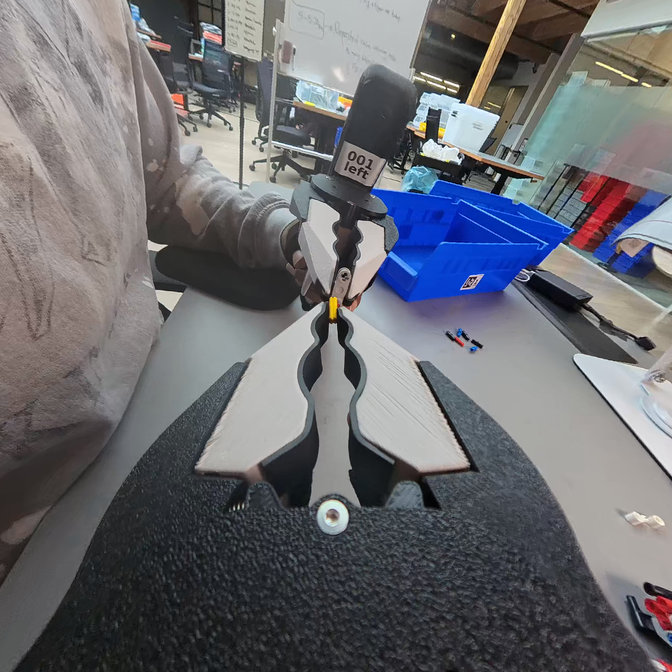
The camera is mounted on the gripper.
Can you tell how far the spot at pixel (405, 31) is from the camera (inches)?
72.2 in
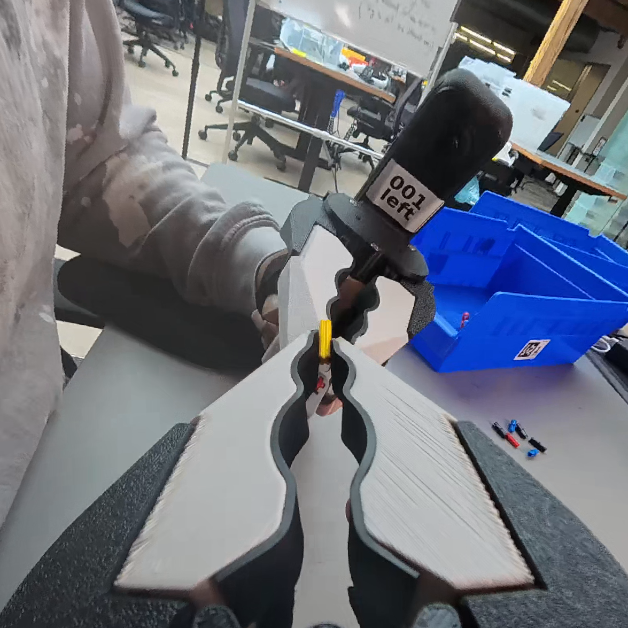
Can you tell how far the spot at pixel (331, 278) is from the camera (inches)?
7.7 in
